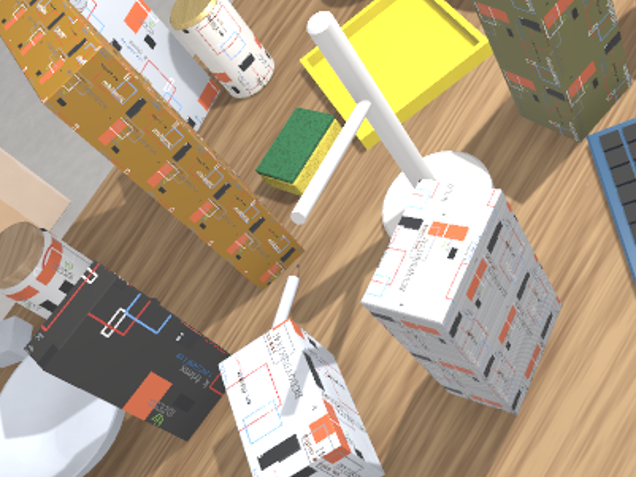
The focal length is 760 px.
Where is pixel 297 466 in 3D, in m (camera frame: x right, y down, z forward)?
(-0.015, 0.166, 0.539)

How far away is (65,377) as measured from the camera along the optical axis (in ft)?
1.94

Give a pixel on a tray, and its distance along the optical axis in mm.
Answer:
[403,51], 835 mm

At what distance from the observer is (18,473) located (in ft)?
2.48

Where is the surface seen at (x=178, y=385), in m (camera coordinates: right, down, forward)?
(-0.124, 0.132, 0.670)

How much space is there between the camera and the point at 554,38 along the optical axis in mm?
579

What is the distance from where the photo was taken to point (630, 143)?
62.1 centimetres

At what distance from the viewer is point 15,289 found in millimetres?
816

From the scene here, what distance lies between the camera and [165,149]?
620 millimetres

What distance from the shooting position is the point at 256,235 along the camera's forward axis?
0.71m

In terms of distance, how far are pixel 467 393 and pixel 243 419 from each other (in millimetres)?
175

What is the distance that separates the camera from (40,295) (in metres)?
0.83

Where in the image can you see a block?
(7,341)

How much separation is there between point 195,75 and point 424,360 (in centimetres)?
53.4

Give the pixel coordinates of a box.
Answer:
[298,422]
